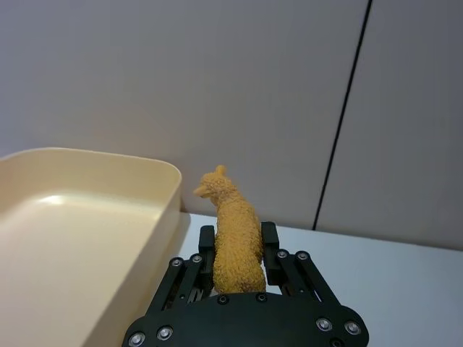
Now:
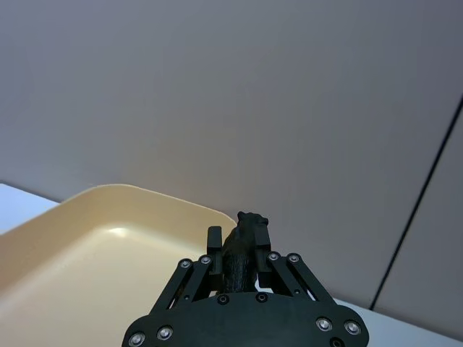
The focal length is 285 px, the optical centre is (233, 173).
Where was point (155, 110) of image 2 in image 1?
[73, 60]
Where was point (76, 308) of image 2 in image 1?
[16, 277]
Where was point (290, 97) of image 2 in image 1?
[211, 29]
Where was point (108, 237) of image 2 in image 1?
[42, 207]
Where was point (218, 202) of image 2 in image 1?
[157, 152]
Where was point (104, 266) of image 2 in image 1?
[43, 234]
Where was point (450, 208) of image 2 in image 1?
[367, 123]
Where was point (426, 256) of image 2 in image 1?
[352, 172]
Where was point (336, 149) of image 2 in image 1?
[263, 79]
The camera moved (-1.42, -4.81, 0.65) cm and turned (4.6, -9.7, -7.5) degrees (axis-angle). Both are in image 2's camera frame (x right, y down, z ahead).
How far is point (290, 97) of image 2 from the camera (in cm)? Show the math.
In image 1: (211, 29)
Lens distortion: small
Corrected for the turn = (211, 29) rotated by (-4.6, 9.7, 7.5) degrees = (276, 57)
Parallax in y = 57 - 97 = -40 px
Pixels from centre = 57 - 173 = -116 px
Depth = (focal length * move down - pixels from centre * move ahead) / parallax = (285 * (-4.81) - (-116) * 0.65) / (-40) = (-1370.85 - (-75.4)) / (-40) = -1295.45 / (-40) = 32.4 cm
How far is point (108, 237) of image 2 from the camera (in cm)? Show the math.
In image 1: (42, 207)
Lens distortion: small
Corrected for the turn = (42, 207) rotated by (-4.6, 9.7, 7.5) degrees = (100, 206)
Parallax in y = 206 - 237 = -31 px
Pixels from centre = 206 - 173 = 33 px
Depth = (focal length * move down - pixels from centre * move ahead) / parallax = (285 * (-4.81) - 33 * 0.65) / (-31) = (-1370.85 - 21.45) / (-31) = -1392.3 / (-31) = 44.9 cm
